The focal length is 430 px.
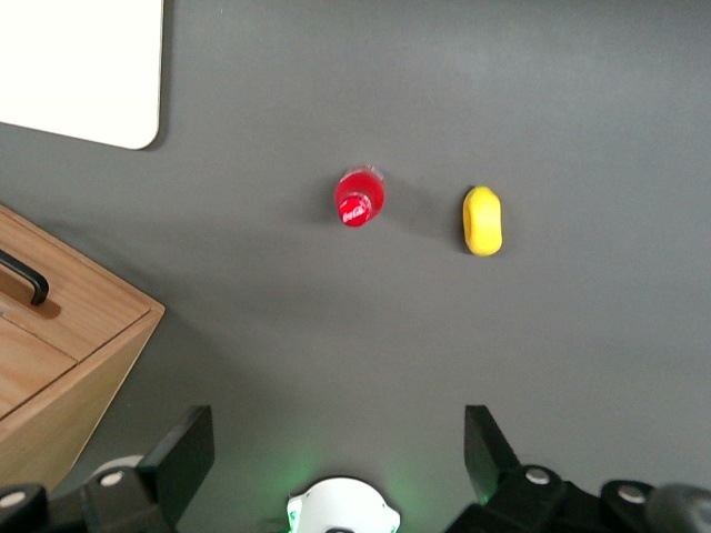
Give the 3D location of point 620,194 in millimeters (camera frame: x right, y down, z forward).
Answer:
(323, -90, 528)

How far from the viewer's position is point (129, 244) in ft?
1.910

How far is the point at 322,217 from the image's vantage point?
0.556 meters

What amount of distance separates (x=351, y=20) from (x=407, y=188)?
0.201 m

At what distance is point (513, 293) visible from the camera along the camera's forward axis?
22.70 inches

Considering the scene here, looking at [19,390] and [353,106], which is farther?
[353,106]

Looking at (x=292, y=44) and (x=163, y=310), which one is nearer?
(x=292, y=44)

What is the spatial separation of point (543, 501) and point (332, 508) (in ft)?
2.168

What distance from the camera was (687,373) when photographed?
60.3 centimetres

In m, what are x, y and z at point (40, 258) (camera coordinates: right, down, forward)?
(-0.403, -0.011, 0.534)

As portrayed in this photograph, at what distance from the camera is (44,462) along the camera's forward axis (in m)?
0.518

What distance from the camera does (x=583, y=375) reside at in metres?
0.611

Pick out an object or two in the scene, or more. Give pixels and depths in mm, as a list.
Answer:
- bottle (358,199): 368 mm

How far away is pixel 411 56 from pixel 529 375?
0.459 meters

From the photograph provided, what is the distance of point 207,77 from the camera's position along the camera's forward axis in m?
0.509

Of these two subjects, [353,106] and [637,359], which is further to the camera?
[637,359]

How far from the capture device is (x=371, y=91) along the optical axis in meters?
0.505

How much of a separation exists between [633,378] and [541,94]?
1.375ft
